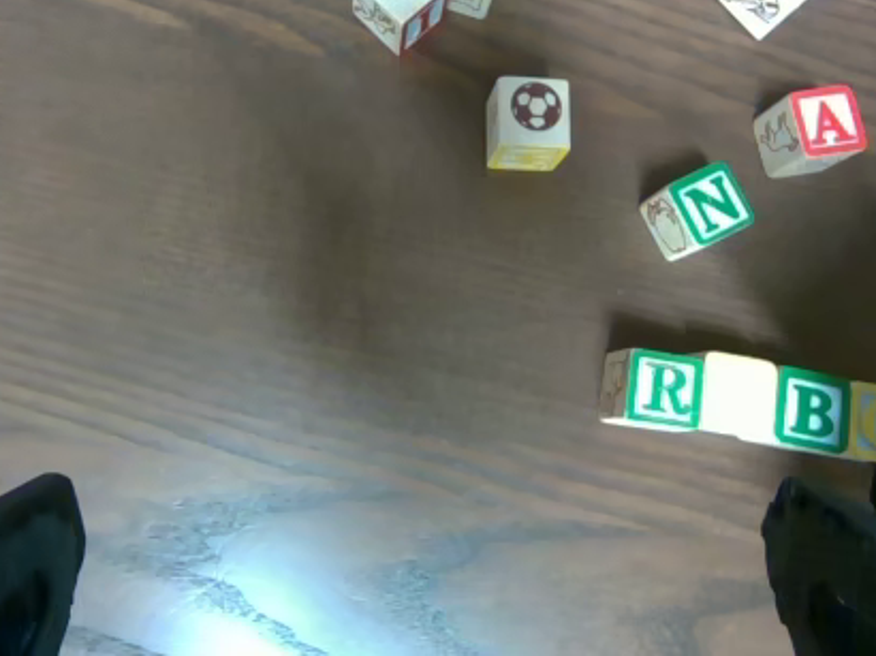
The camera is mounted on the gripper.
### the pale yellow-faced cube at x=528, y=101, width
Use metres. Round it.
Around 0.03 metres.

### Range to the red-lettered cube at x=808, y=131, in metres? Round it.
Around 0.29 metres.

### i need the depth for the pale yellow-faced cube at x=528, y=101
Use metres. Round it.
Around 0.28 metres.

